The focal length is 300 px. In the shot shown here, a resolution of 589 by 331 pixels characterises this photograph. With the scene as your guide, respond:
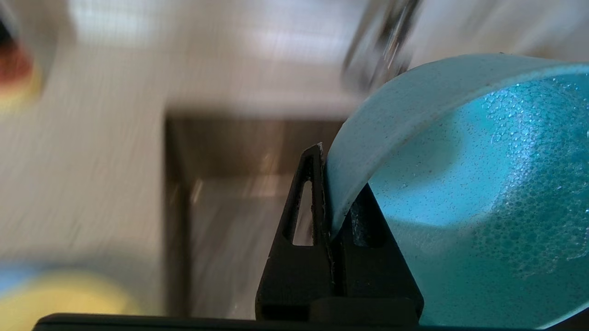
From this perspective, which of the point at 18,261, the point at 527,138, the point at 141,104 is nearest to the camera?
the point at 527,138

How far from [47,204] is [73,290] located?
0.254 ft

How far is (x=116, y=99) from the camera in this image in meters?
0.31

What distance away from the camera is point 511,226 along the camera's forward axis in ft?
0.52

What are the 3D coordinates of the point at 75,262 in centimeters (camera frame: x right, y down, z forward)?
(-17.0, 7.3, 23.2)

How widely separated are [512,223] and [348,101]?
281 mm

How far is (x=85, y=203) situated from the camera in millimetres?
254

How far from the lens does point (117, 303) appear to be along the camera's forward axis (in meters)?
0.22

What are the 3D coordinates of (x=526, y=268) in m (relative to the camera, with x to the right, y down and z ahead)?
(0.120, 0.052, 0.153)

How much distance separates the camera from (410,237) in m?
0.17

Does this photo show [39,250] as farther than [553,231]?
Yes

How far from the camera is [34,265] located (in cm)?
22.3

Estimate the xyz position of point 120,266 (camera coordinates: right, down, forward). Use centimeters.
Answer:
(-13.9, 7.9, 23.9)

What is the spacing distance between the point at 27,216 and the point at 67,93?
0.13 m

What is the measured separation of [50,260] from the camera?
228mm

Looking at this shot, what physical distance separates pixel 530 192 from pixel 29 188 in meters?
0.35

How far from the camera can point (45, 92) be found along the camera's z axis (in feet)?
0.95

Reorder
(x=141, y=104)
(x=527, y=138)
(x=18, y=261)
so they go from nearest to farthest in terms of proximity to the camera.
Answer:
(x=527, y=138), (x=18, y=261), (x=141, y=104)

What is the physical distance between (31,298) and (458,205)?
0.957 ft

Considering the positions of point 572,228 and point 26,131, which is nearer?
point 572,228

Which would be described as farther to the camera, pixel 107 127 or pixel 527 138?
pixel 107 127

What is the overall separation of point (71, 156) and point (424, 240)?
0.975 ft

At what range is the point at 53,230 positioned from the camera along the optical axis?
0.24m
